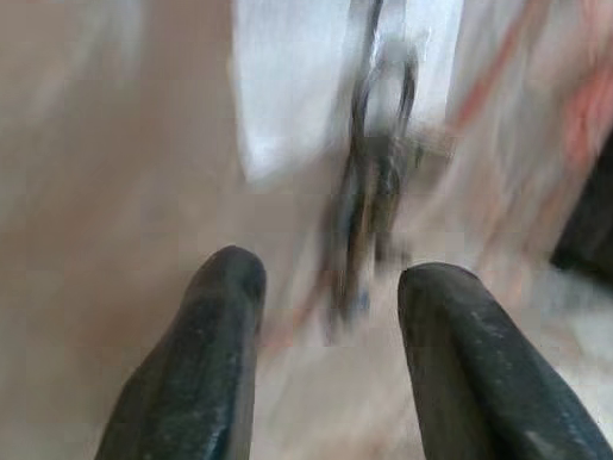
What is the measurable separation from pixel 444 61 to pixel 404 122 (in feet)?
0.084

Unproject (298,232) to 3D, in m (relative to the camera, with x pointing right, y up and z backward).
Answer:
(-0.003, -0.001, -0.140)

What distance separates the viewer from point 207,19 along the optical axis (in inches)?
3.44

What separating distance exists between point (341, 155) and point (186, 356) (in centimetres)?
8.7

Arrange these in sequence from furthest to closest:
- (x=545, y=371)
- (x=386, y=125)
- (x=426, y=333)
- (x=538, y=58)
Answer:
(x=538, y=58), (x=386, y=125), (x=426, y=333), (x=545, y=371)

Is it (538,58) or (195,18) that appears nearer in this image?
(195,18)

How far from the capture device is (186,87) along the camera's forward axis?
9.0 cm

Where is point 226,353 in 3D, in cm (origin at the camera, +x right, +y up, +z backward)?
(-1.1, -1.7, -6.5)

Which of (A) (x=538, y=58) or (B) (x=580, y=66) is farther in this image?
(B) (x=580, y=66)

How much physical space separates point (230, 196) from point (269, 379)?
81 mm

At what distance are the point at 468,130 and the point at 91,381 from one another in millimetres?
175

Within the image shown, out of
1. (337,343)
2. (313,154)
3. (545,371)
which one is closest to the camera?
(545,371)

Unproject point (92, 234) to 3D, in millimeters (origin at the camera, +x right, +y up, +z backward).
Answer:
(-40, -1, -87)

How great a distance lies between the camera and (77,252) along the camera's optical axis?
86 millimetres

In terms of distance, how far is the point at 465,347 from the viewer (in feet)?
0.219

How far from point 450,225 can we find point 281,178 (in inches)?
5.82

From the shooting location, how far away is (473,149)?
0.223 metres

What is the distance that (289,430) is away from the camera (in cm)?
20.1

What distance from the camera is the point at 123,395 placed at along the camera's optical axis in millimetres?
68

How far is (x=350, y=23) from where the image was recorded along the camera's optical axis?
0.381ft

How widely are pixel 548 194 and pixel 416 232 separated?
0.260 meters

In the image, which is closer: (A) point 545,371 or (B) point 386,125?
(A) point 545,371

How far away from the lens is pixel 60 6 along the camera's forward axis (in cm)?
6.8
